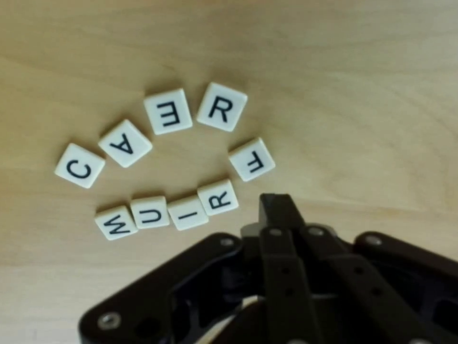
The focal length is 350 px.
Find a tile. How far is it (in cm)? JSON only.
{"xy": [81, 164], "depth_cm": 17.0}
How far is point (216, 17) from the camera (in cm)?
14.2
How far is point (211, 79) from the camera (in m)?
0.156
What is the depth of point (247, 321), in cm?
8.7
